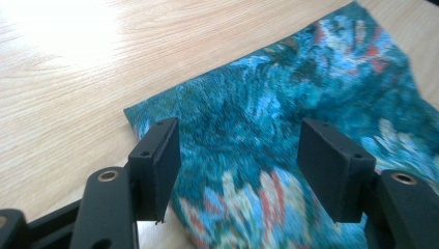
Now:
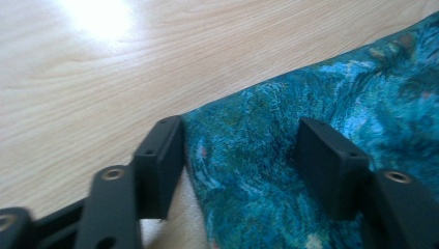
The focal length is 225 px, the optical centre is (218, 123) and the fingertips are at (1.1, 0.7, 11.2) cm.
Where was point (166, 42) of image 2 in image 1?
[135, 44]
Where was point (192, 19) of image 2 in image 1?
[156, 27]
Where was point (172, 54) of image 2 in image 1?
[140, 53]
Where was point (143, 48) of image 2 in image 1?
[117, 48]
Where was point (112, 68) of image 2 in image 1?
[93, 63]
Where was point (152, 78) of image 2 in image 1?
[125, 70]
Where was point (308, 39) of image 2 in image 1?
[244, 43]
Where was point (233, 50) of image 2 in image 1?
[188, 50]
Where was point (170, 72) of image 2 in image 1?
[139, 66]
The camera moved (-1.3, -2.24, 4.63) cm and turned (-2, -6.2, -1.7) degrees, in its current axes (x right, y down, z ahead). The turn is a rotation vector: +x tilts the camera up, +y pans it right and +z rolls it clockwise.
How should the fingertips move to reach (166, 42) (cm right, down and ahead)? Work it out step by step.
Same point in image 1: (135, 44)
Lens distortion: small
Without the rotation = (135, 44) rotated by (2, 6.2, 1.7) degrees = (163, 36)
Parallax in y = 36 - 42 = -6 px, too small to triangulate
Estimated depth ≈ 14.6 cm
Right of the camera = (x - centre x) × depth / focal length = (166 - 218) × 14.6 / 225 = -3.4 cm
Down from the camera = (y - centre y) × depth / focal length = (42 - 123) × 14.6 / 225 = -5.3 cm
From the fingertips = (right, down, depth) - fingertips = (-3.4, -5.3, 14.6) - (1.1, 0.7, 11.2) = (-4.5, -6.0, 3.4) cm
Is that point where the fingertips would close? no
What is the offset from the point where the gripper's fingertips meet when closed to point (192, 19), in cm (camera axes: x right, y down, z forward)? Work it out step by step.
Same point in image 1: (156, 27)
Lens distortion: small
Without the rotation = (156, 27) rotated by (2, 6.2, 1.7) degrees = (184, 18)
Parallax in x = 184 - 192 = -8 px, too small to triangulate
Estimated depth ≈ 15.8 cm
Right of the camera = (x - centre x) × depth / focal length = (192 - 218) × 15.8 / 225 = -1.8 cm
Down from the camera = (y - centre y) × depth / focal length = (19 - 123) × 15.8 / 225 = -7.3 cm
From the fingertips = (right, down, depth) - fingertips = (-1.8, -7.3, 15.8) - (1.1, 0.7, 11.2) = (-2.9, -8.0, 4.6) cm
Is that point where the fingertips would close? no
